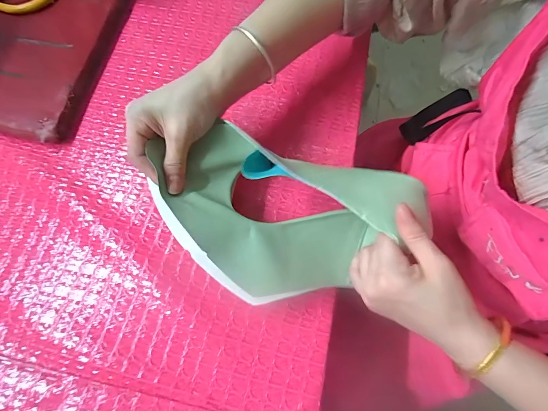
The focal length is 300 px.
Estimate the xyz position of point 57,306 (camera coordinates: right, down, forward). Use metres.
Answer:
(-0.217, 0.101, 0.298)

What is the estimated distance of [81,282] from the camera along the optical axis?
0.30m

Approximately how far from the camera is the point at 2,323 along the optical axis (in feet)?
0.96

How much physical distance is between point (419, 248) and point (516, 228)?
0.09 m

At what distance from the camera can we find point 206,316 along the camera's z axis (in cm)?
28.6

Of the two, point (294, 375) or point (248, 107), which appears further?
point (248, 107)

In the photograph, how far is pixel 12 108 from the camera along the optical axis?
1.133 ft

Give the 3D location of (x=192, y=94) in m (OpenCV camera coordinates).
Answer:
(-0.067, -0.091, 0.242)

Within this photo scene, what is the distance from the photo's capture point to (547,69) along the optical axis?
0.19 meters

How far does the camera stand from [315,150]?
336 mm

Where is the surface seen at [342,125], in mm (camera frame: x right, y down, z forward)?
(79, -92, 340)

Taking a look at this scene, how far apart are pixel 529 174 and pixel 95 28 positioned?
1.609 ft

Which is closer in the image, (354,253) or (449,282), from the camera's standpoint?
(449,282)

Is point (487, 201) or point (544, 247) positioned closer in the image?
point (544, 247)

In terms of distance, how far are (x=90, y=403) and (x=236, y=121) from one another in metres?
0.32

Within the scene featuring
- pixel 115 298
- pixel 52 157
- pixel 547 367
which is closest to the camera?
pixel 547 367

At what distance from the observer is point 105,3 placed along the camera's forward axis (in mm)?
386

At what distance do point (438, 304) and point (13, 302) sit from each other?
0.39 meters

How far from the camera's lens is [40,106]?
346 millimetres

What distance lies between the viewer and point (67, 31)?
1.219ft

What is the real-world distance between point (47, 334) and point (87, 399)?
0.242ft

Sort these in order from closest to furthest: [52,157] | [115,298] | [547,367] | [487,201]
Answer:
[547,367], [487,201], [115,298], [52,157]

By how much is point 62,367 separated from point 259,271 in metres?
0.21
